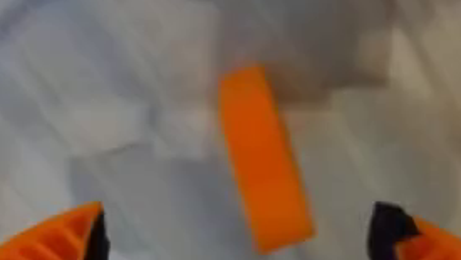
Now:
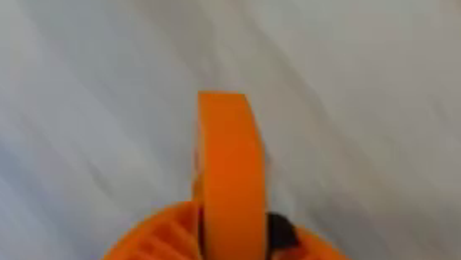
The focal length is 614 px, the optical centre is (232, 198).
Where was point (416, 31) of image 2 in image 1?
out of view
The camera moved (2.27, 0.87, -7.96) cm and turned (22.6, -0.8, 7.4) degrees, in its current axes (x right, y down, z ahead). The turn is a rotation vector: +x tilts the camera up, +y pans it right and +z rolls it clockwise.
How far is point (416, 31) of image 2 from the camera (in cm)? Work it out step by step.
Match in image 1: out of view, so can't triangulate
Estimated depth ≈ 33.9 cm
